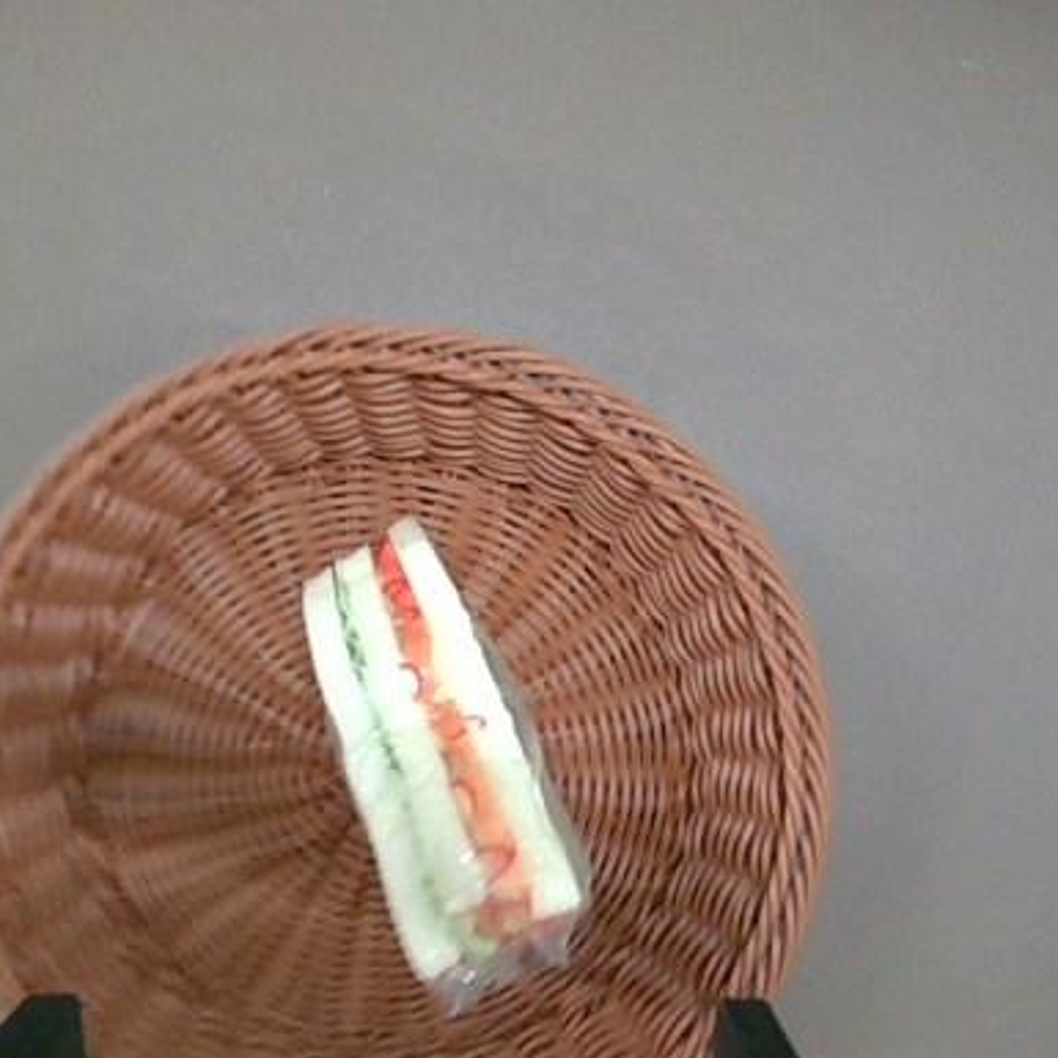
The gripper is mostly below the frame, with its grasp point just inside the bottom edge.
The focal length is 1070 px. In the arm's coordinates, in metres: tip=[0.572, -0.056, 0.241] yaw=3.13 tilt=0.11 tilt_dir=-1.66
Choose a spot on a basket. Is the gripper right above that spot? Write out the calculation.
Basket: pixel (149, 798)
Where the gripper would land: (433, 851)
Offset right in the image ≈ -0.107 m
Offset up in the image ≈ -0.003 m
Image right, in the arm's axes = (cos(yaw), sin(yaw)) = (cos(3.13), sin(3.13)) = (-1.000, 0.012)
Image up, in the arm's axes = (-sin(yaw), cos(yaw)) = (-0.012, -1.000)
Move = offset right × image right + offset up × image up = -0.107 × (-1.000, 0.012) + (-0.003) × (-0.012, -1.000) = (0.107, 0.002) m
Target = tip + move = (0.572, -0.056) + (0.107, 0.002) = (0.679, -0.054) m
Length of the move = √(0.107² + 0.002²) = 0.107 m
Lined up (within 0.02 m)? 0.107 ≥ 0.02, so no
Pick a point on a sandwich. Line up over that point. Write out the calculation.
Sandwich: pixel (438, 773)
Where the gripper would land: (433, 851)
Offset right in the image ≈ 0.001 m
Offset up in the image ≈ 0.018 m
Image right, in the arm's axes = (cos(yaw), sin(yaw)) = (cos(3.13), sin(3.13)) = (-1.000, 0.012)
Image up, in the arm's axes = (-sin(yaw), cos(yaw)) = (-0.012, -1.000)
Move = offset right × image right + offset up × image up = 0.001 × (-1.000, 0.012) + 0.018 × (-0.012, -1.000) = (-0.001, -0.018) m
Target = tip + move = (0.572, -0.056) + (-0.001, -0.018) = (0.571, -0.074) m
Length of the move = √((-0.001)² + (-0.018)²) = 0.018 m
Lined up to begin with (within 0.02 m)? 0.018 < 0.02, so yes
